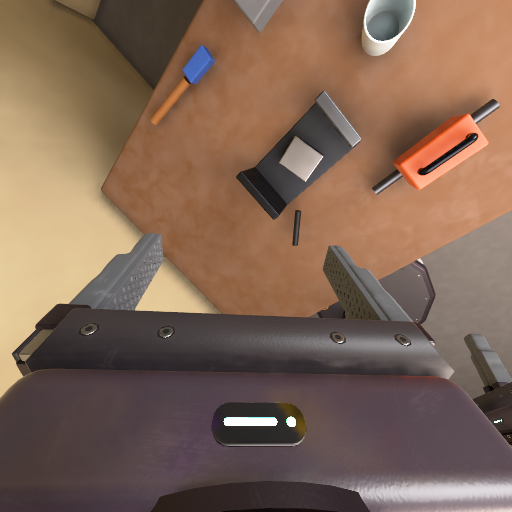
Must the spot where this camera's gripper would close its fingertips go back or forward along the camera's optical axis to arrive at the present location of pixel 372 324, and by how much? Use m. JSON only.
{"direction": "back", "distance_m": 0.085}

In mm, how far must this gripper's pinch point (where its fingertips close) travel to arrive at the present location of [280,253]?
387

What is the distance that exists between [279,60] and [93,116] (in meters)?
0.70

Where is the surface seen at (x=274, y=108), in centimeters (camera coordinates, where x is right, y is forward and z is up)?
(3.3, 42.8, 26.4)

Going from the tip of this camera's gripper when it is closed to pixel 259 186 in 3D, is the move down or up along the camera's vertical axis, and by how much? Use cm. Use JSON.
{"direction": "up", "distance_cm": 12.1}

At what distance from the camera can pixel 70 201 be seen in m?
0.56

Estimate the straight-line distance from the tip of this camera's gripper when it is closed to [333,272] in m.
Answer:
0.06

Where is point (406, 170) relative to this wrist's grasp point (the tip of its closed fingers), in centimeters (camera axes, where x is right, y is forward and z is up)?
(22.2, 17.8, 12.0)

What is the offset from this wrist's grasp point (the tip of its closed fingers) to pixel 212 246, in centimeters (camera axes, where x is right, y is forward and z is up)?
(-10.1, 42.8, 2.1)

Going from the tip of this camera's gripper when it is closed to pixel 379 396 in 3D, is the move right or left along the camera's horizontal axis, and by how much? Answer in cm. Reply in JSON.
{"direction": "right", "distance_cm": 3.6}

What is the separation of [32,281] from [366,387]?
558 millimetres

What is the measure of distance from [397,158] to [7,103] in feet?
2.91

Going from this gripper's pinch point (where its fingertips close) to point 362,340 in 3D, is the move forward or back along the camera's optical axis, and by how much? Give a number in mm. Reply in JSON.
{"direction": "back", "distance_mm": 92}

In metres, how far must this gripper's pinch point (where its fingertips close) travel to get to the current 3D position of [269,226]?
0.37

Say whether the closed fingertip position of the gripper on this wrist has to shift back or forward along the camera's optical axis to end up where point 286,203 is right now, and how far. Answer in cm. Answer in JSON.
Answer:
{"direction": "forward", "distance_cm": 32.0}

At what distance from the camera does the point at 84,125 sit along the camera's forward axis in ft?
2.41

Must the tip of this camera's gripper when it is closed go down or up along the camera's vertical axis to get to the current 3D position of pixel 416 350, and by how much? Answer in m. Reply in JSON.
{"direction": "down", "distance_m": 0.030}

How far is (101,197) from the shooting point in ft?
2.06

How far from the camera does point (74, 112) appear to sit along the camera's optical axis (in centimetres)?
73.4

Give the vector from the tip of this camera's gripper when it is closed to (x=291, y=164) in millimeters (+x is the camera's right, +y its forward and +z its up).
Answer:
(70, 263, 161)
